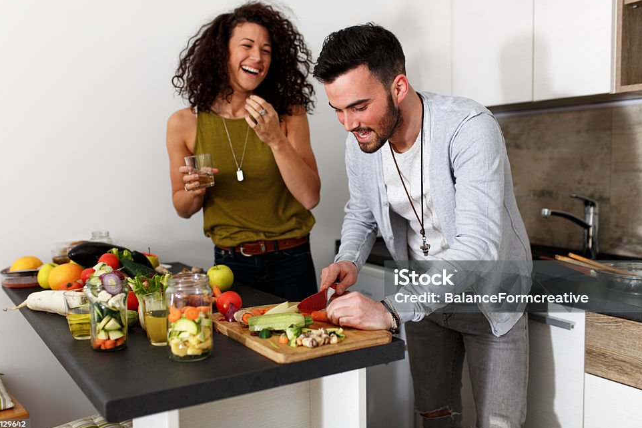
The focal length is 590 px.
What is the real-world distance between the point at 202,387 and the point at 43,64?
5.88ft

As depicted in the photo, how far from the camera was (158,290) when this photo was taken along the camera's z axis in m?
1.32

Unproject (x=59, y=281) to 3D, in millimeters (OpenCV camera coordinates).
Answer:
(-795, 205, 1807)

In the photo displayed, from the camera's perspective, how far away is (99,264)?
150 cm

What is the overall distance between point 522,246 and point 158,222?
158cm

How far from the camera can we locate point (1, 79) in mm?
2256

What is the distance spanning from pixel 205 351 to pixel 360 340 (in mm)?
313

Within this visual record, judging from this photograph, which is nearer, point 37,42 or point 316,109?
point 37,42

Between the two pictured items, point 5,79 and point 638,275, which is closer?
point 638,275

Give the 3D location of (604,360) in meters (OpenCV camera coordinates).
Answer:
(0.80, 0.41, 1.68)

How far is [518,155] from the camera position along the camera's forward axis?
8.87 ft

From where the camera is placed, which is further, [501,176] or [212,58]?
[212,58]

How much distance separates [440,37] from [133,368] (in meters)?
2.06

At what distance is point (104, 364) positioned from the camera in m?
1.16

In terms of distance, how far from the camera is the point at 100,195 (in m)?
2.47

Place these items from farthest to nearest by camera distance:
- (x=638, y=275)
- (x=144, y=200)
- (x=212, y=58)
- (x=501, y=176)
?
(x=144, y=200) > (x=212, y=58) > (x=638, y=275) > (x=501, y=176)

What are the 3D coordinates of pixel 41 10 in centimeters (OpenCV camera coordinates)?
(-109, -79, 230)

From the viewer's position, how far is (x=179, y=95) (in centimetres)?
259

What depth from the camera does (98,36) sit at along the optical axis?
2416mm

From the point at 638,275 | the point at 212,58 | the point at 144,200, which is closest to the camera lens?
the point at 638,275

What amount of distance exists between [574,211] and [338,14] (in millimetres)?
1479

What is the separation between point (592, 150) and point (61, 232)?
7.10 feet

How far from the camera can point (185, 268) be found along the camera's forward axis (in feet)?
7.68
